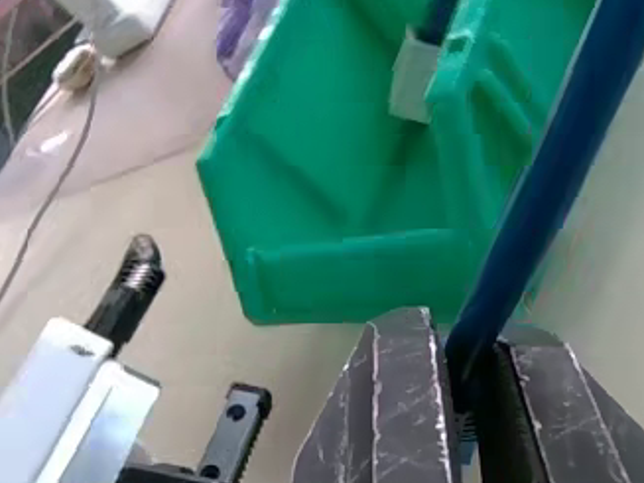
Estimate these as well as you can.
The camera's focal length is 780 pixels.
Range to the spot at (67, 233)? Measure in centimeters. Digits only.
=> 58.6
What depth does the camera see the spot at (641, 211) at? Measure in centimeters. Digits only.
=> 23.6
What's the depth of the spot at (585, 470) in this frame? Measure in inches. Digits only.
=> 2.5
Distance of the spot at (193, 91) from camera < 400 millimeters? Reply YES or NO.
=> NO.
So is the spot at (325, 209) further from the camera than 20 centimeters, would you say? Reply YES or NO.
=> YES.
